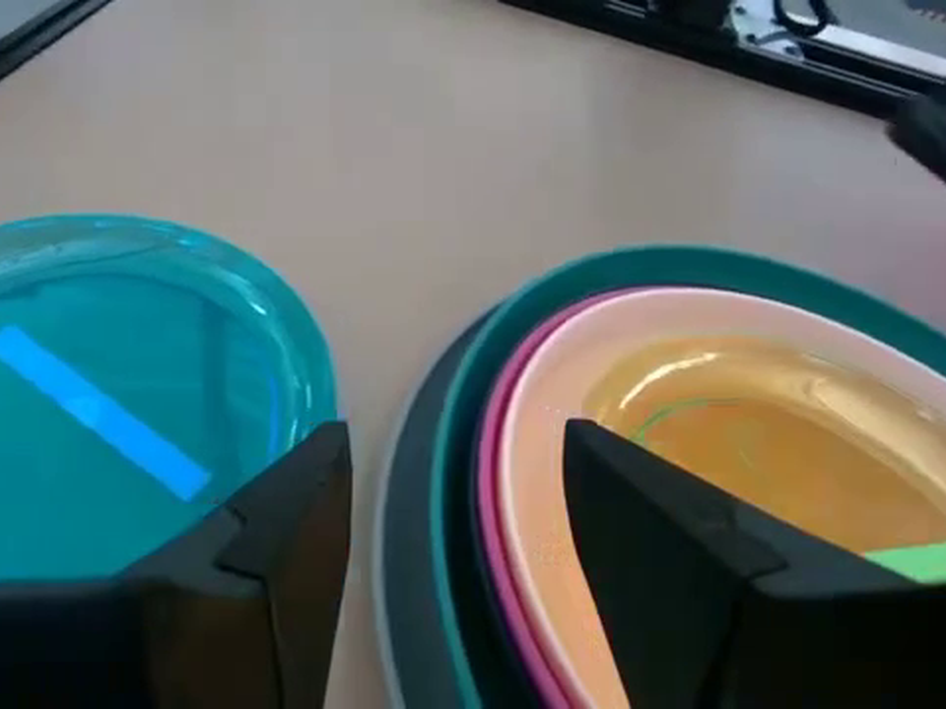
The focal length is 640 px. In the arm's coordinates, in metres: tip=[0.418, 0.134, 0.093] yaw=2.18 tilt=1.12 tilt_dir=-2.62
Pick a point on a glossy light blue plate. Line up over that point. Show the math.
Glossy light blue plate: at (62, 377)
Spot straight below the gripper: (377, 641)
Error right in the image ≈ -0.106 m
Error up in the image ≈ 0.075 m
Image right, in the arm's axes = (cos(yaw), sin(yaw)) = (cos(2.18), sin(2.18)) = (-0.572, 0.820)
Image up, in the arm's axes = (-sin(yaw), cos(yaw)) = (-0.820, -0.572)
Move = error right × image right + error up × image up = -0.106 × (-0.572, 0.820) + 0.075 × (-0.820, -0.572) = (-0.001, -0.130) m
Target = tip + move = (0.418, 0.134) + (-0.001, -0.130) = (0.417, 0.004) m
Distance to move = √((-0.001)² + (-0.130)²) = 0.130 m
Lined up to begin with (within 0.02 m)? 0.130 ≥ 0.02, so no
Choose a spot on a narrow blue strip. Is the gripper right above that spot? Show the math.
Narrow blue strip: at (91, 406)
Spot straight below the gripper: (377, 641)
Error right in the image ≈ -0.093 m
Error up in the image ≈ 0.065 m
Image right, in the arm's axes = (cos(yaw), sin(yaw)) = (cos(2.18), sin(2.18)) = (-0.572, 0.820)
Image up, in the arm's axes = (-sin(yaw), cos(yaw)) = (-0.820, -0.572)
Move = error right × image right + error up × image up = -0.093 × (-0.572, 0.820) + 0.065 × (-0.820, -0.572) = (0.000, -0.113) m
Target = tip + move = (0.418, 0.134) + (0.000, -0.113) = (0.418, 0.021) m
Distance to move = √(0.000² + (-0.113)²) = 0.113 m
Lined up (within 0.02 m)? 0.113 ≥ 0.02, so no
